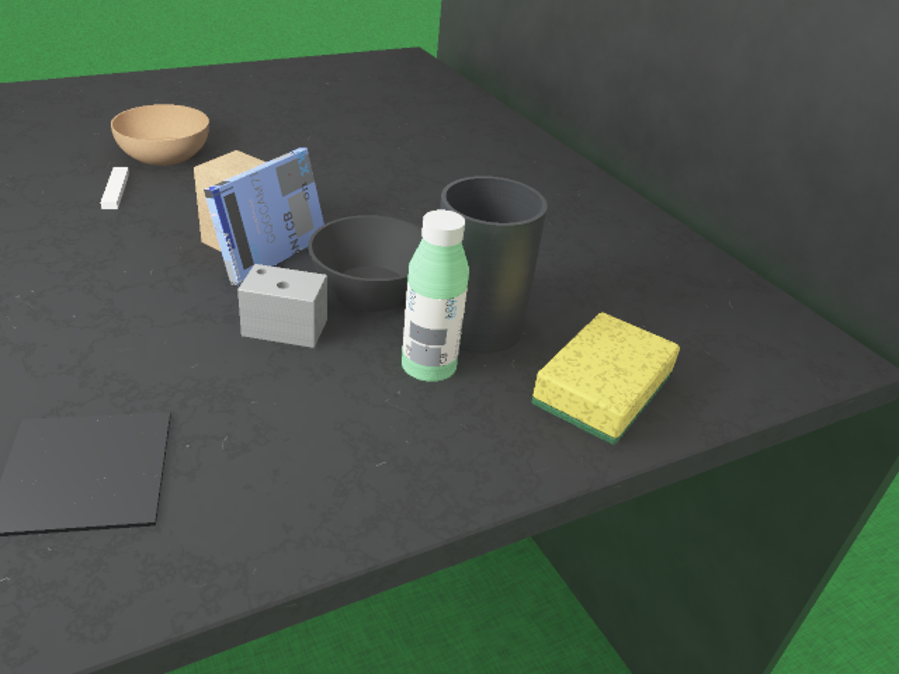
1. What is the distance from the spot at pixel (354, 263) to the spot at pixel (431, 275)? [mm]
Approximately 191 millimeters
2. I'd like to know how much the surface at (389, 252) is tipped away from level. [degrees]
Approximately 63 degrees
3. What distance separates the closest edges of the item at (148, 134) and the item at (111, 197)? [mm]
Approximately 16 millimeters
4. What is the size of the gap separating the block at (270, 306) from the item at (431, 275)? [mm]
Approximately 73 millimeters
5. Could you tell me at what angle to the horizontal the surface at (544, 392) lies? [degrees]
Approximately 89 degrees
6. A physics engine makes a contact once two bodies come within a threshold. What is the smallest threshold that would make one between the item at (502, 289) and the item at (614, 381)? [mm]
Approximately 48 millimeters
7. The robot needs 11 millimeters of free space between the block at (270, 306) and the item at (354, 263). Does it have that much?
No
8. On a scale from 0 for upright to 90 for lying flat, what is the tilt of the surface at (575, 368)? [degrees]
Approximately 90 degrees
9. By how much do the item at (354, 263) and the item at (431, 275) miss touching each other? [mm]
Approximately 37 millimeters
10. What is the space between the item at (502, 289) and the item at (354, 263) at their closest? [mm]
Approximately 7 millimeters
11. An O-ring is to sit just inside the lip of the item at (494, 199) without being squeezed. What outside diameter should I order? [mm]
Approximately 76 millimeters
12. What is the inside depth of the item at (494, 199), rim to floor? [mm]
Approximately 117 millimeters
